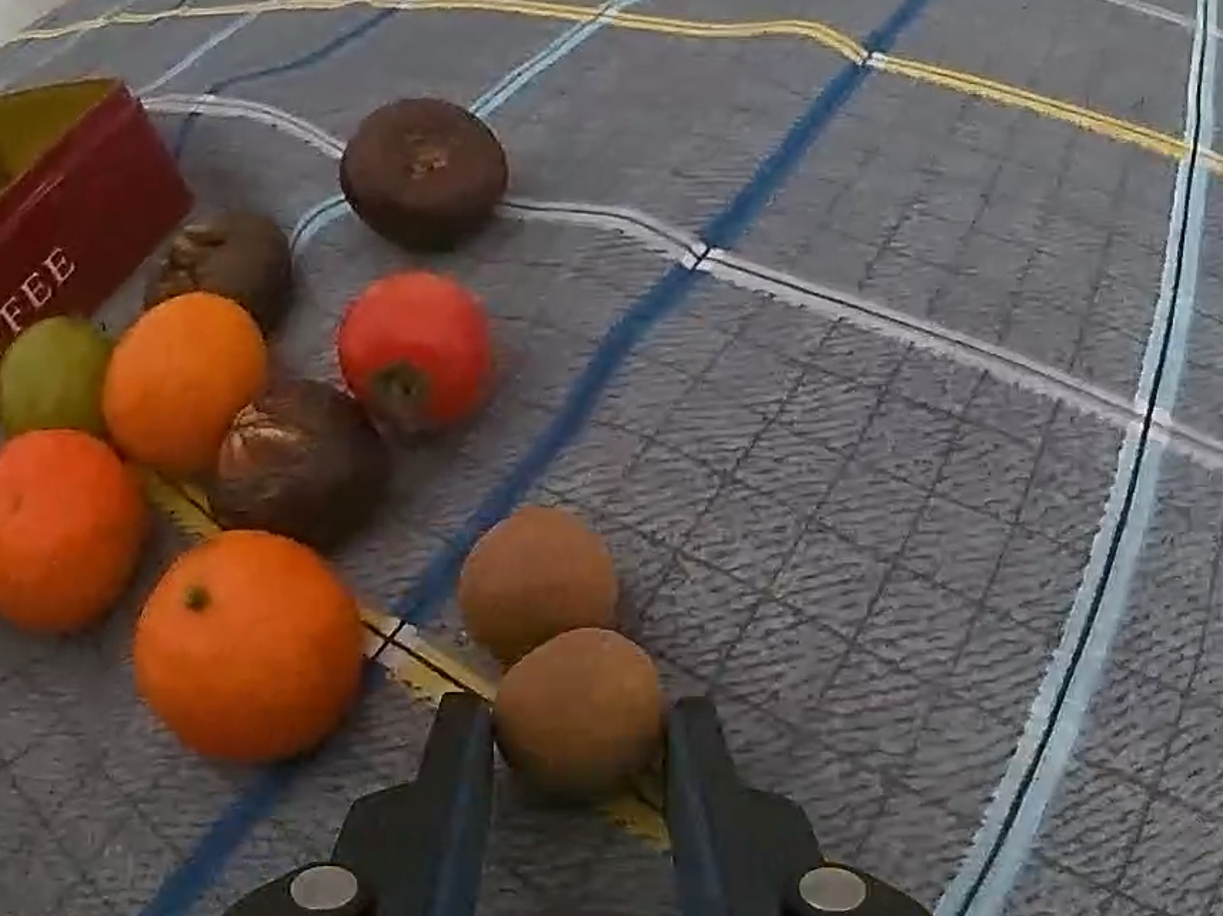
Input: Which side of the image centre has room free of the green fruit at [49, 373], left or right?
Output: right
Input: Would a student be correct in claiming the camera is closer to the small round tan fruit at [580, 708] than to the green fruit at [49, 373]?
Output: yes
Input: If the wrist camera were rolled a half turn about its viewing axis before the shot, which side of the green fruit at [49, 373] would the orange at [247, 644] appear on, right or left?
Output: left
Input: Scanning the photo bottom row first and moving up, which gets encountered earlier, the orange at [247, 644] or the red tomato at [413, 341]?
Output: the orange
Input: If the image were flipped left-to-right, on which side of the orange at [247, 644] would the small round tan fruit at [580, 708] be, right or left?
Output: left
